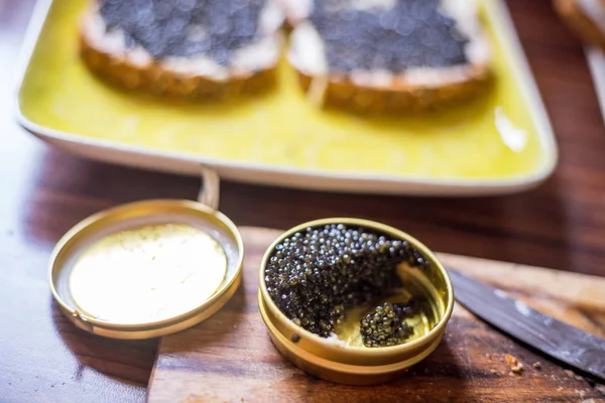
- Could you tell me the width of the tin of black caviar at (353, 299)? No need to be exact.
- 7cm
- Could you tell me the width of the gold tin at (349, 356)? No need to be exact.
- 6cm
- Work out how far the tin of black caviar at (353, 299) is from the camera's viewpoint. No need to be exact.
- 33cm
- Could you work out the distance between the gold tin at (349, 356) and the tin of black caviar at (353, 299)? No need to be exact.
- 3cm
